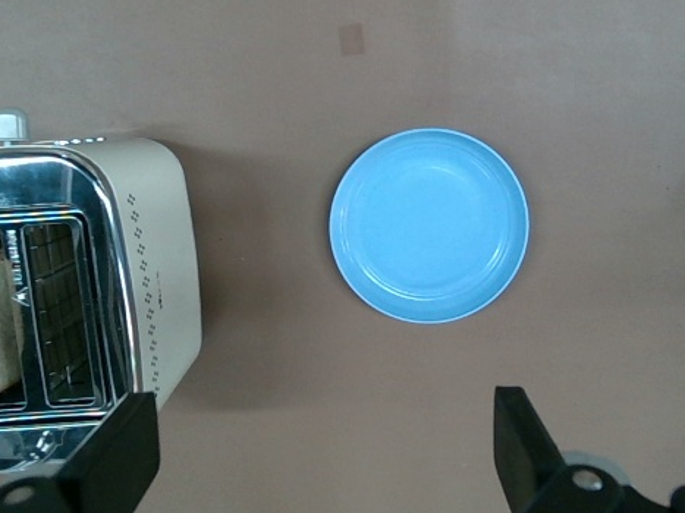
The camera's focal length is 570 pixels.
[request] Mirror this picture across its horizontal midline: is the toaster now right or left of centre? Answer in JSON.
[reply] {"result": "left"}
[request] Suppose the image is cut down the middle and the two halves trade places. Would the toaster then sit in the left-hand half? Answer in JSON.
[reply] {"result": "no"}
